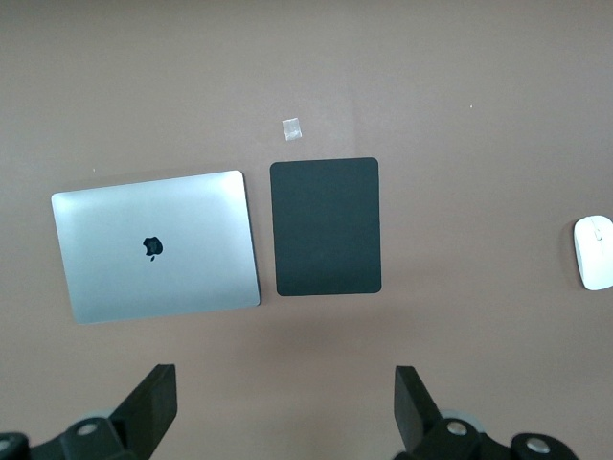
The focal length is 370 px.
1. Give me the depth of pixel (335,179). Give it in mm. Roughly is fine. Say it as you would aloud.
Five hundred fifty-seven millimetres
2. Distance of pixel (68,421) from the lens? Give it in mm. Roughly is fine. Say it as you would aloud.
Six hundred twenty-one millimetres
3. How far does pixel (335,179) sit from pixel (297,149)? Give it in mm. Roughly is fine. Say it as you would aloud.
Seventy-three millimetres
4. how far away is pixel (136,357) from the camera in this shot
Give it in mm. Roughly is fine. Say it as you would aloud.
Six hundred three millimetres
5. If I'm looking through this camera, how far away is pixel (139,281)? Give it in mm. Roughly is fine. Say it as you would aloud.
Five hundred seventy-six millimetres
